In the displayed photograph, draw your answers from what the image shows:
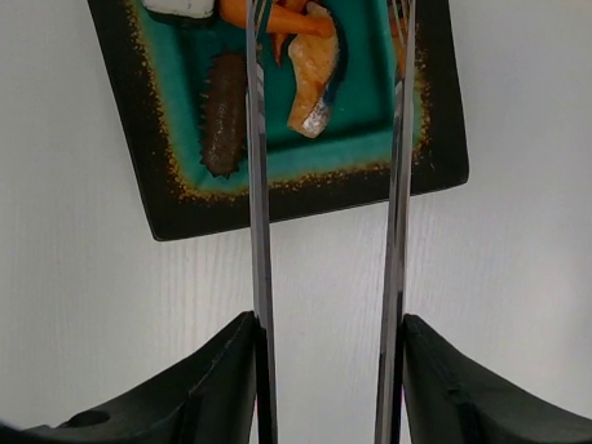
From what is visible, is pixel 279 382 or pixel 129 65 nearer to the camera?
pixel 129 65

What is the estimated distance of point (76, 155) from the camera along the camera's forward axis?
1.131 ft

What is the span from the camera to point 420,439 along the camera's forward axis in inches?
4.33

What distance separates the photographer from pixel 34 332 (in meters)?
0.364

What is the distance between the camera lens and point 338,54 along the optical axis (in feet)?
1.026

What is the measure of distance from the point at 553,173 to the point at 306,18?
0.635 ft

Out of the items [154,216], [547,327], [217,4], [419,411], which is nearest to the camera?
[419,411]

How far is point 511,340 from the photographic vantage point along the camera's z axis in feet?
1.160

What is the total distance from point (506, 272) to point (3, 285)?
351mm

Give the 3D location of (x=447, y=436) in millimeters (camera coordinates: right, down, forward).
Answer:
(27, 38, 84)

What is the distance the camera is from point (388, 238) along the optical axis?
0.344m

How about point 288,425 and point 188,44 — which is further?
point 288,425

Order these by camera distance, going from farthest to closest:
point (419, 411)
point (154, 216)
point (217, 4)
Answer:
point (154, 216) → point (217, 4) → point (419, 411)

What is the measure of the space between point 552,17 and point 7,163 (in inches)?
14.48

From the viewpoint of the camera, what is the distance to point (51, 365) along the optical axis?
1.204 ft

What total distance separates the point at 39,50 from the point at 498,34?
292 mm

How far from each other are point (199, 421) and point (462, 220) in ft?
0.966

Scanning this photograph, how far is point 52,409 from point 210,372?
1.109 feet

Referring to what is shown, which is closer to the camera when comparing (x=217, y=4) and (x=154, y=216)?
(x=217, y=4)

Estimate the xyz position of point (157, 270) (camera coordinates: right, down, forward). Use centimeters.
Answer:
(-9.5, 3.4, 35.4)

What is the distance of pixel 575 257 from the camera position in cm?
34.4

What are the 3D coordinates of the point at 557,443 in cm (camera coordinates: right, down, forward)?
(2.4, 2.0, 4.2)

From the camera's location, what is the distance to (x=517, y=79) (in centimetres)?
32.8
